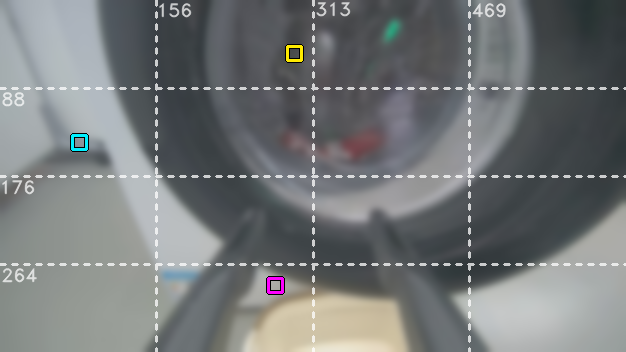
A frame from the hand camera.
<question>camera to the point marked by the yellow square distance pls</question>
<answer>Around 0.325 m.</answer>
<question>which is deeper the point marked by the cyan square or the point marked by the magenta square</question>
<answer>The point marked by the cyan square is farther.</answer>
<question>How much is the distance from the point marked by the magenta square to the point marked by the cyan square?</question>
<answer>Approximately 0.904 m.</answer>
